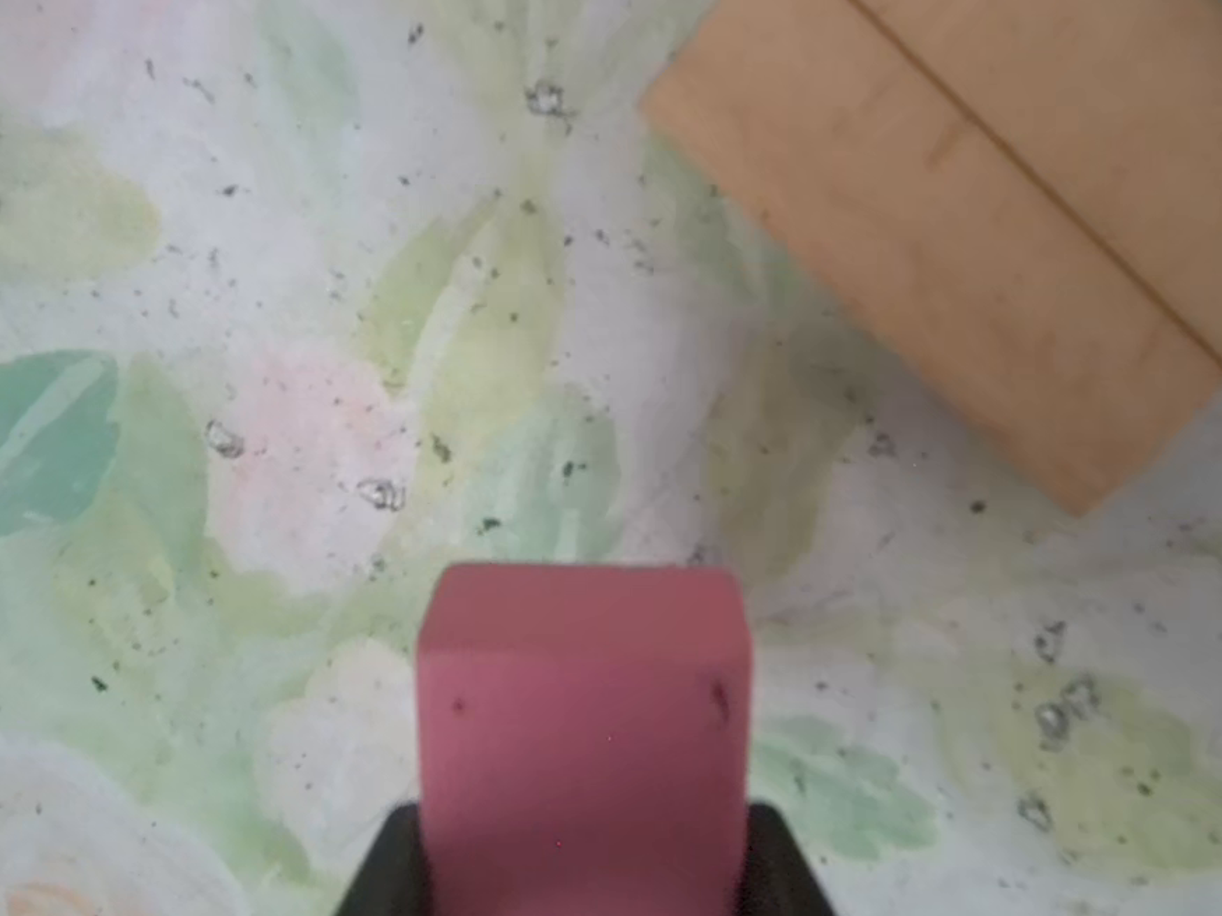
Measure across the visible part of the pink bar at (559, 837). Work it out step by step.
True size ≈ 2.9 cm
Edge pixels: (423, 837), (745, 837)
Apparent size = 745 − 423 = 322 px
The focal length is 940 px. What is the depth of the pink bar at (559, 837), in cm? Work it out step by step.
Depth = focal length × true size / apparent size = 940 × 2.9 / 322 = 8.5 cm
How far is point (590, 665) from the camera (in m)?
0.080
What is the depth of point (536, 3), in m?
0.124
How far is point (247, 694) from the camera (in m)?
0.157
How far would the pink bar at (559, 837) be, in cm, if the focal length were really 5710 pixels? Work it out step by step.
Depth = focal length × true size / apparent size = 5710 × 2.9 / 322 = 51.4 cm
